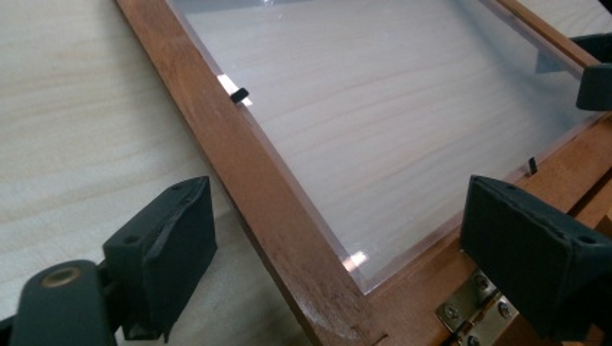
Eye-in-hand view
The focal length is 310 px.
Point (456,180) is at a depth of 6.9 inches.
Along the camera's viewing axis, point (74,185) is 4.4 inches out.
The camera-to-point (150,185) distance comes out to 4.7 inches.
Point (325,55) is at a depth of 7.1 inches.
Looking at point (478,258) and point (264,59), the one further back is point (264,59).
